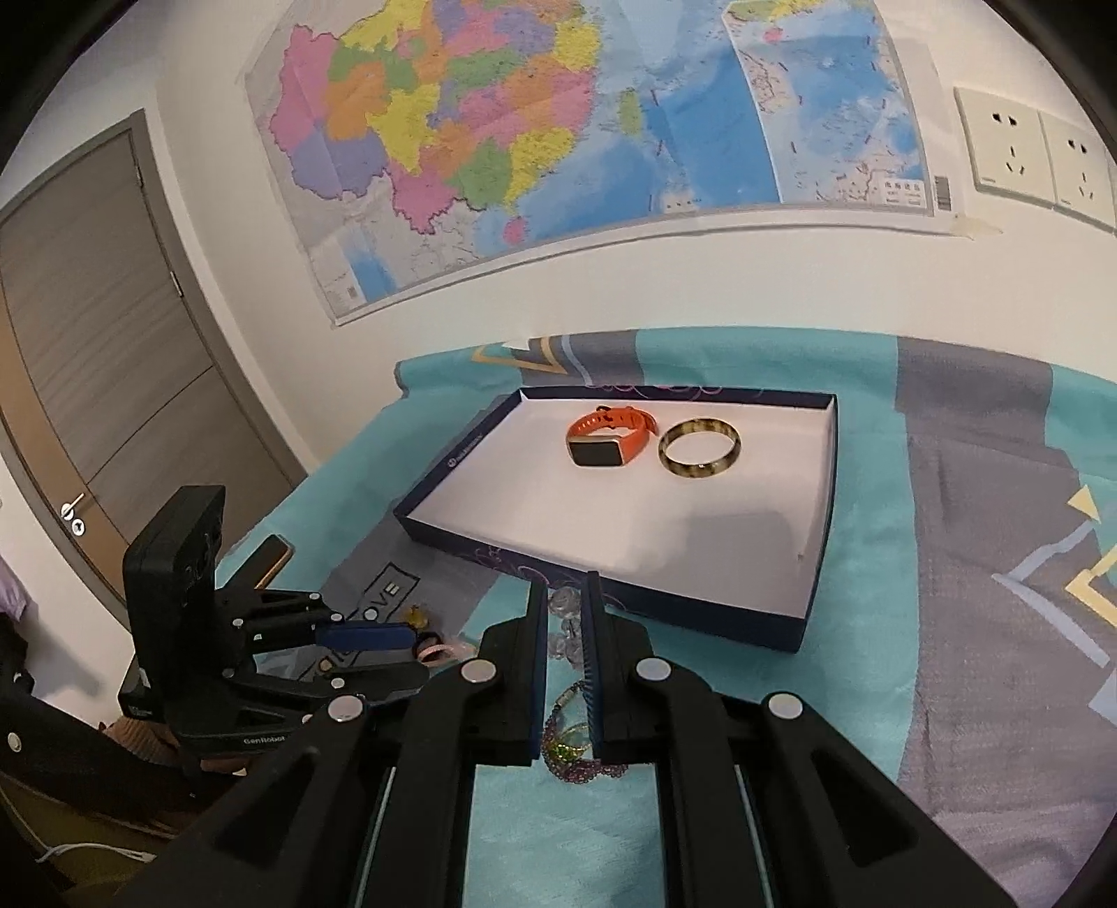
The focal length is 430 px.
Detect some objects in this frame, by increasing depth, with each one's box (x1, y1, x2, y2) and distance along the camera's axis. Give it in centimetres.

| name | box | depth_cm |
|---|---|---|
| beaded bracelet | [542, 680, 628, 784] | 16.8 |
| shallow white box | [395, 387, 837, 651] | 22.7 |
| orange smartwatch | [566, 406, 658, 467] | 32.2 |

